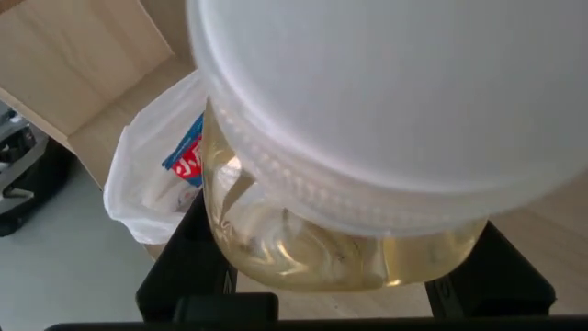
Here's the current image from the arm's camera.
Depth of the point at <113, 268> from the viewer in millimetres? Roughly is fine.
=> 1282 mm from the camera.
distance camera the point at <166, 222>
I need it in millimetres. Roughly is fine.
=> 389 mm, roughly.
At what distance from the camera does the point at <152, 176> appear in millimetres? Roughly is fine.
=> Depth: 435 mm.
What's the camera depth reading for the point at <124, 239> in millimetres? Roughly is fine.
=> Approximately 1368 mm.
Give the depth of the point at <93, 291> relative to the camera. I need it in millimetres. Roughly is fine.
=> It's 1220 mm away.
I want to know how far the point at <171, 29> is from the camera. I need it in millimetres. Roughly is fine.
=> 723 mm.
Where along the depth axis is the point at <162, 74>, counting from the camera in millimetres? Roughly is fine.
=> About 751 mm from the camera.
